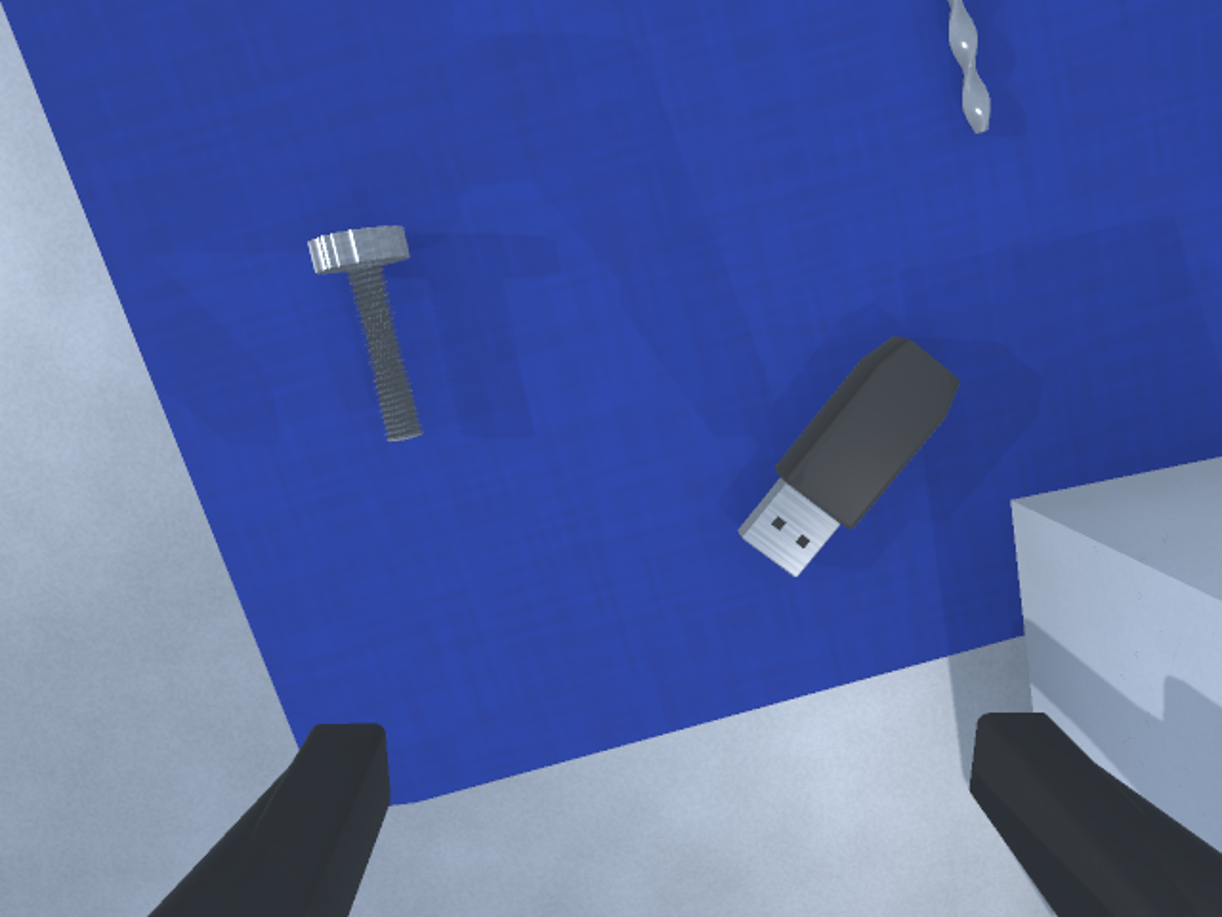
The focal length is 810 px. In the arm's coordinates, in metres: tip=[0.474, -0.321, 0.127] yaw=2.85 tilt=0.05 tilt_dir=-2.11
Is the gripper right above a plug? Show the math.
Plug: pixel (850, 451)
Where the gripper would land: (647, 597)
Gap right in the picture ≈ 0.032 m
Gap up in the picture ≈ 0.028 m
Picture right, in the arm's axes = (cos(yaw), sin(yaw)) = (cos(2.85), sin(2.85)) = (-0.958, 0.287)
Picture up, in the arm's axes = (-sin(yaw), cos(yaw)) = (-0.287, -0.958)
Move = gap right × picture right + gap up × picture up = 0.032 × (-0.958, 0.287) + 0.028 × (-0.287, -0.958) = (-0.039, -0.018) m
Goal = tip + move = (0.474, -0.321) + (-0.039, -0.018) = (0.435, -0.339) m
Length of the move = √((-0.039)² + (-0.018)²) = 0.043 m
Lined up (within 0.02 m)? 0.043 ≥ 0.02, so no
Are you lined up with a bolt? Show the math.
Bolt: pixel (369, 291)
Where the gripper would land: (647, 597)
Gap right in the picture ≈ -0.043 m
Gap up in the picture ≈ 0.054 m
Picture right, in the arm's axes = (cos(yaw), sin(yaw)) = (cos(2.85), sin(2.85)) = (-0.958, 0.287)
Picture up, in the arm's axes = (-sin(yaw), cos(yaw)) = (-0.287, -0.958)
Move = gap right × picture right + gap up × picture up = -0.043 × (-0.958, 0.287) + 0.054 × (-0.287, -0.958) = (0.026, -0.064) m
Goal = tip + move = (0.474, -0.321) + (0.026, -0.064) = (0.500, -0.385) m
Length of the move = √(0.026² + (-0.064)²) = 0.069 m
Lined up (within 0.02 m)? 0.069 ≥ 0.02, so no
